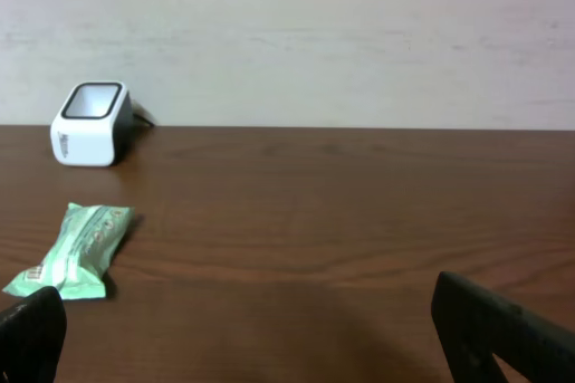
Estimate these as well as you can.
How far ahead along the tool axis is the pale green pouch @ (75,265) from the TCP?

0.158 m

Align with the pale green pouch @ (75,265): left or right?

left

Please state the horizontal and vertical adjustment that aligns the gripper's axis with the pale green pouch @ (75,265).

0.130 m to the left / 0.108 m down

